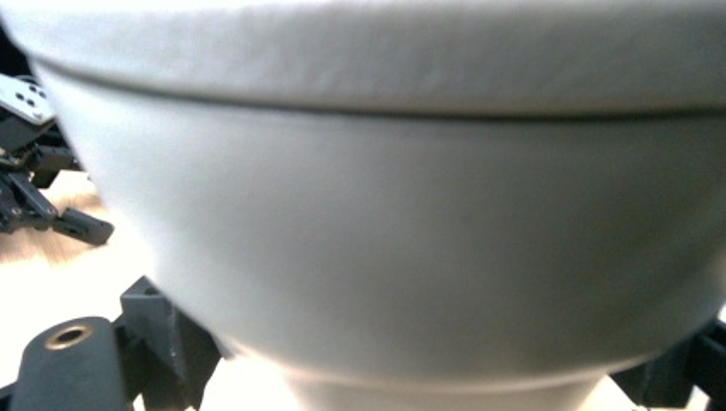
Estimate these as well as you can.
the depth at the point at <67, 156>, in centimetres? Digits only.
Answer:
34.9
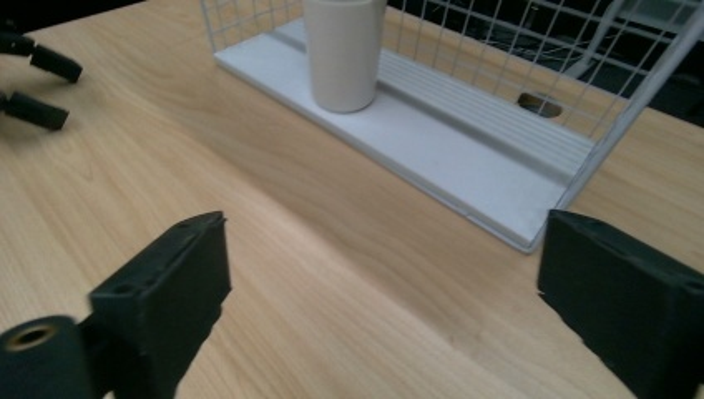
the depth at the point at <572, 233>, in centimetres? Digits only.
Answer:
7.9
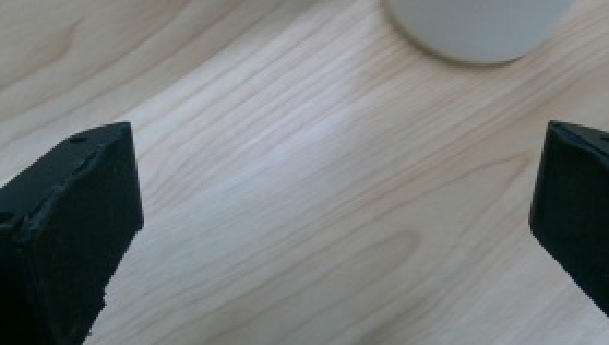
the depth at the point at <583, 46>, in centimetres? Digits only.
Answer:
19.4
